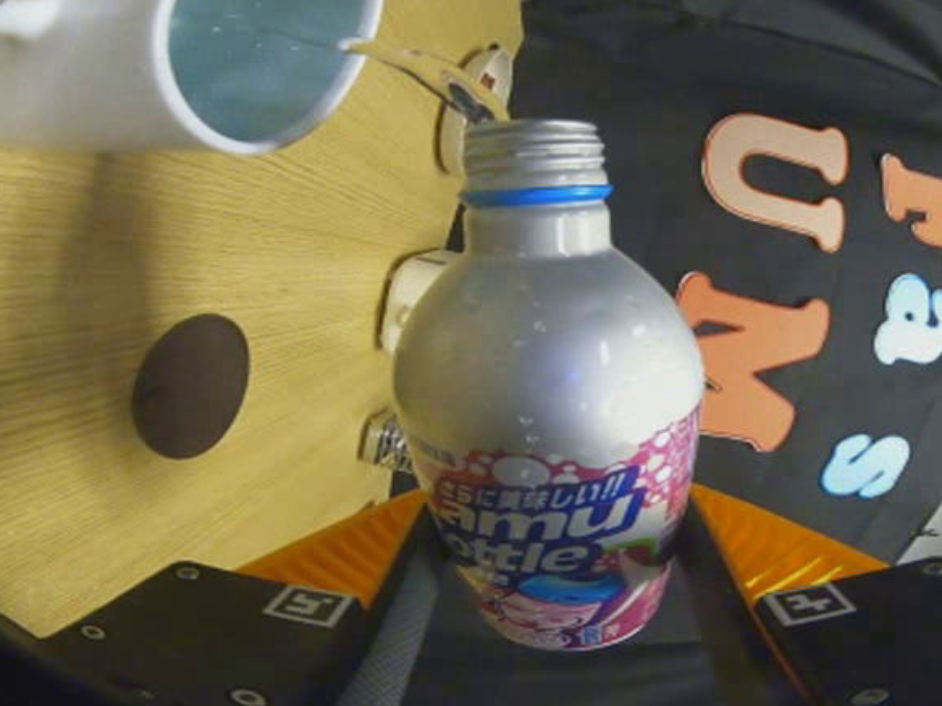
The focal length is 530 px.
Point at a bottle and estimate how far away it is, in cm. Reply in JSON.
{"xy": [551, 369], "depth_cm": 8.7}
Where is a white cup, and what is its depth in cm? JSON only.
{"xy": [155, 46], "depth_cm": 6.1}
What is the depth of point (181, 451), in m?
0.259
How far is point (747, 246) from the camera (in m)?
0.811
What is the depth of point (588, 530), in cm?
9.6
